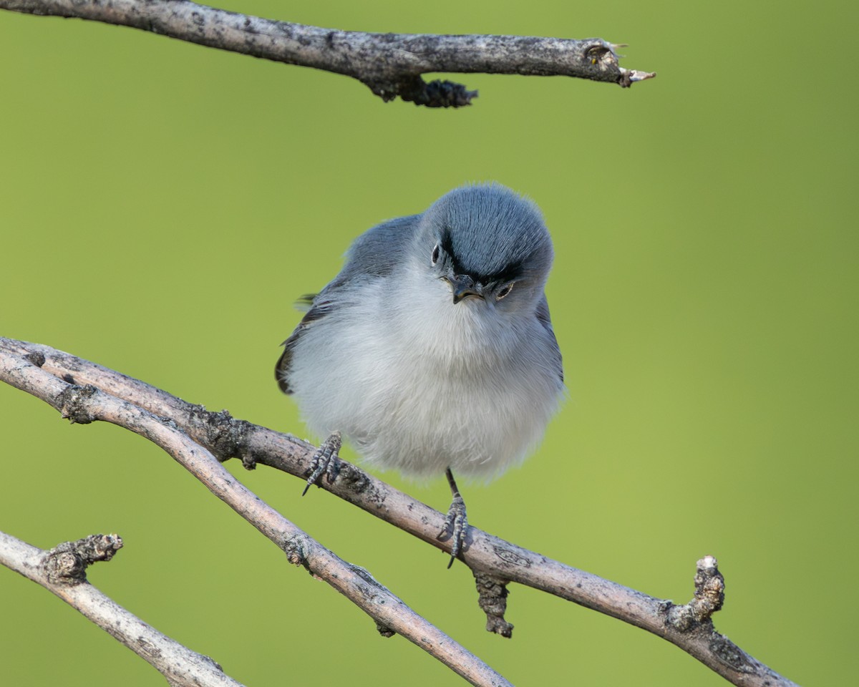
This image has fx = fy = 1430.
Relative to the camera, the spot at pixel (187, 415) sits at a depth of 18 cm.
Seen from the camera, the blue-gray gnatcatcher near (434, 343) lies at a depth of 20 cm.
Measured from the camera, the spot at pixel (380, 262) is 22 cm away.
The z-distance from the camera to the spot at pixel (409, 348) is 20 cm.
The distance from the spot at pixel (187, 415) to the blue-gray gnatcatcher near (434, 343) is 4 cm.
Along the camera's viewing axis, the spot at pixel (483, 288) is 19 cm out.
